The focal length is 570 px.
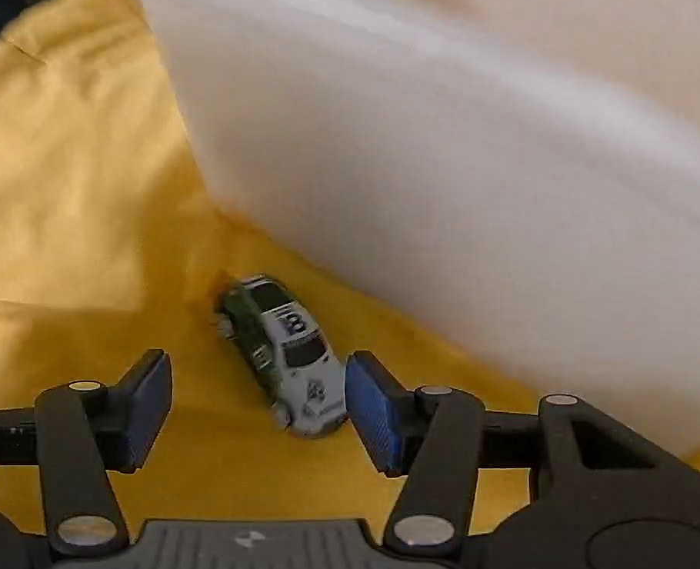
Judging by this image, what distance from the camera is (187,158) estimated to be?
257 mm

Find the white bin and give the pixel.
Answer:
[535,142]

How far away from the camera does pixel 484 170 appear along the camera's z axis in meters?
0.14

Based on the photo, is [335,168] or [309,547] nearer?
[309,547]

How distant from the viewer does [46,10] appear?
0.30m

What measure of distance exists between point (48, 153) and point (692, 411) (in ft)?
1.00

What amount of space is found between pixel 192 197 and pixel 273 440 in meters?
0.12

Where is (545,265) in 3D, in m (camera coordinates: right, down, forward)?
(0.054, -0.004, 0.153)

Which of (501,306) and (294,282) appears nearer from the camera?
(501,306)

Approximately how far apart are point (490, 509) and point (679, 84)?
0.21 meters

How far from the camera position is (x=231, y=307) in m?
0.20

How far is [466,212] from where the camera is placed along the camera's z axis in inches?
6.14

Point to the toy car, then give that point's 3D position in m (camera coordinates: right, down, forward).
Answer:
[285, 354], at (-0.021, 0.023, 0.189)

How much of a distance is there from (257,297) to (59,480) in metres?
0.14

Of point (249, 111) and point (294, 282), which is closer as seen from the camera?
point (249, 111)

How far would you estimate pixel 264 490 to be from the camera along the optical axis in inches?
7.16

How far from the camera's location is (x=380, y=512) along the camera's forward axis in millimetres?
179

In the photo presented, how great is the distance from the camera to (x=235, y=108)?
186 mm

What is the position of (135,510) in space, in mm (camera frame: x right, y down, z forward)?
(-69, 78, 174)
